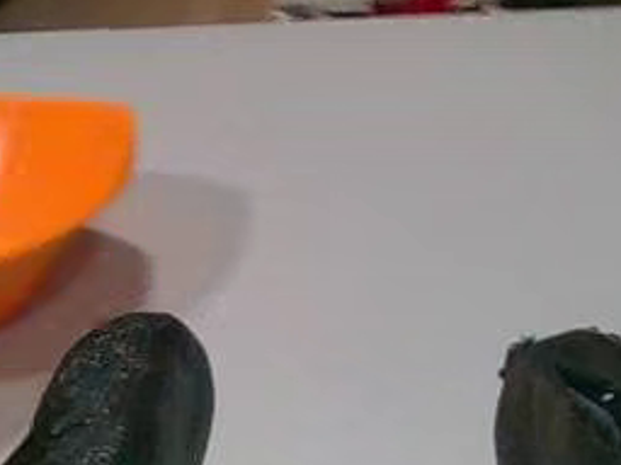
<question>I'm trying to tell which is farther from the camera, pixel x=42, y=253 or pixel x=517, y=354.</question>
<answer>pixel x=42, y=253</answer>
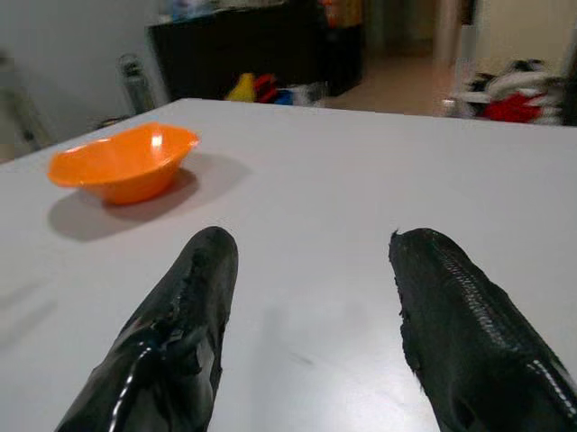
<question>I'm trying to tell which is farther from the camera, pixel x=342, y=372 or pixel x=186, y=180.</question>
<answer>pixel x=186, y=180</answer>
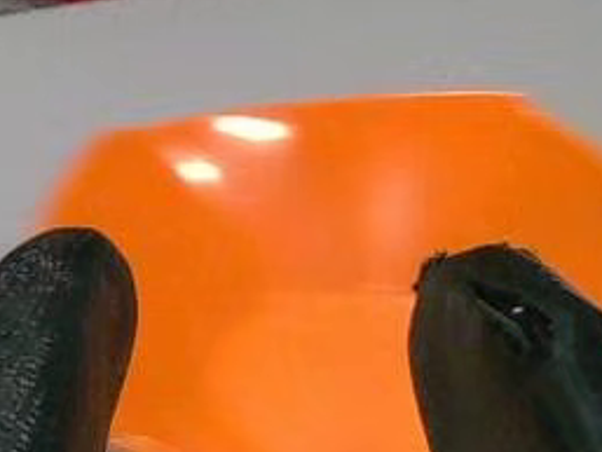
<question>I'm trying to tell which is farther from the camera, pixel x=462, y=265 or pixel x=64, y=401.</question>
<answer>pixel x=462, y=265</answer>
